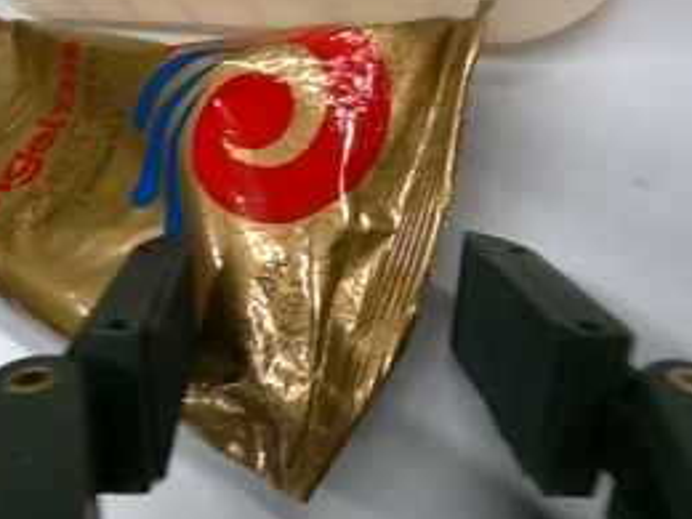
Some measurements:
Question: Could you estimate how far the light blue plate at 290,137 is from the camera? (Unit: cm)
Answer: I can't answer that: there isn't a light blue plate in the photo.

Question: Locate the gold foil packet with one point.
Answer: 153,203

